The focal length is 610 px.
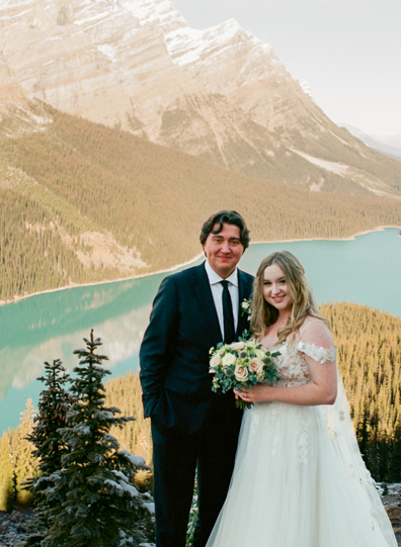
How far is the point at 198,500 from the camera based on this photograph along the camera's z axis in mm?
4450

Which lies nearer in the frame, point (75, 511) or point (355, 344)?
point (75, 511)

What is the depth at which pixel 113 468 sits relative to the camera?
34.3ft

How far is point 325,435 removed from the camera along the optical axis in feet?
13.8

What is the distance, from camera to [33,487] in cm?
1257

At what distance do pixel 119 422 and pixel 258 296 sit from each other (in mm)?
7070

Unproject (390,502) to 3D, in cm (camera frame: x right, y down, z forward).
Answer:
(846, 1024, 2634)

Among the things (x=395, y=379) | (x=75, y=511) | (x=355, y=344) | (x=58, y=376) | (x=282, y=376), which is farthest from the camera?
(x=355, y=344)

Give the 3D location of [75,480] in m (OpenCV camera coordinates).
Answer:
(-2.04, 3.43, 10.22)

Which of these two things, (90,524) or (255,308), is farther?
(90,524)

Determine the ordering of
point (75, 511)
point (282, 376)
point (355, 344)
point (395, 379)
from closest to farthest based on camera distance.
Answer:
point (282, 376) → point (75, 511) → point (395, 379) → point (355, 344)

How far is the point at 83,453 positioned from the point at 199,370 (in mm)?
6725

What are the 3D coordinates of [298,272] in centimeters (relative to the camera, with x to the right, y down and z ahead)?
(64, 0, 392)

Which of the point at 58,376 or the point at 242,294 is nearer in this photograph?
the point at 242,294

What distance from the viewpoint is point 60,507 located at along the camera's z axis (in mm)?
10797

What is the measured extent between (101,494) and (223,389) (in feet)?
23.7

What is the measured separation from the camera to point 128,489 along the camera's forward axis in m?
10.2

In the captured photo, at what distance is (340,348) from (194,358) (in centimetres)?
6158

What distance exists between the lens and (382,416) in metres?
42.4

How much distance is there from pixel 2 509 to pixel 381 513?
3055 centimetres

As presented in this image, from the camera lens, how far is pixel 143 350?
13.4 feet

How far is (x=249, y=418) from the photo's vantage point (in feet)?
13.8

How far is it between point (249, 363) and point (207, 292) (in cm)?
68
